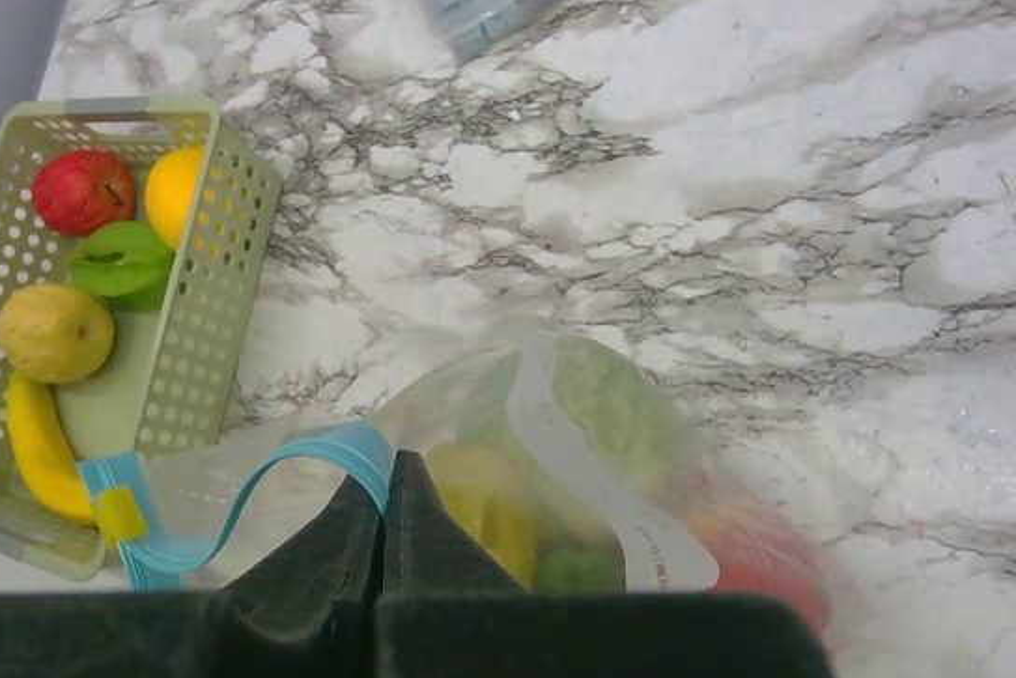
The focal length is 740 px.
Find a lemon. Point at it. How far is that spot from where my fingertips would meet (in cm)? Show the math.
Where the fingertips would meet: pixel (393, 470), depth ~ 14.9 cm
Lemon: pixel (170, 183), depth ~ 46.8 cm
Forward = object depth - fingertip depth = 46.8 - 14.9 = 31.9 cm
Right of the fingertips ~ -15.6 cm
Down from the fingertips ~ -14.1 cm
Straight-line distance = sqrt(forward**2 + right**2 + down**2) = sqrt(31.9**2 + (-15.6)**2 + (-14.1)**2) = 38.2 cm
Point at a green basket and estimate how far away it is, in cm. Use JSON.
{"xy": [159, 396], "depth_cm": 42.5}
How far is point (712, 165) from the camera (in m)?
0.392
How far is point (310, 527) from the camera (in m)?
0.103
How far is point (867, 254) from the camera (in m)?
0.352
